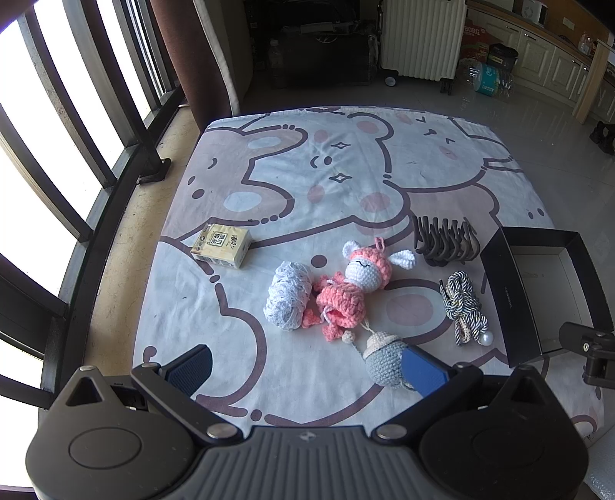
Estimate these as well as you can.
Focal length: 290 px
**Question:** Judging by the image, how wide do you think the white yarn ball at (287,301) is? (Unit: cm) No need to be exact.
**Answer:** 5cm

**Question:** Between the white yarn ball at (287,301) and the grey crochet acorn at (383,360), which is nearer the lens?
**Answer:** The grey crochet acorn

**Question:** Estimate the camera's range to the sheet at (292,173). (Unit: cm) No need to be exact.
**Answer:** 47cm

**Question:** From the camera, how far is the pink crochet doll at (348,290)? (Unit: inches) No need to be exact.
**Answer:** 12in

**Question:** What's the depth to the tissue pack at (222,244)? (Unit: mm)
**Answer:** 383mm

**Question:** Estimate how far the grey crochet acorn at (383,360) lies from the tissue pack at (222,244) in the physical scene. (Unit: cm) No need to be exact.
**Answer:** 26cm

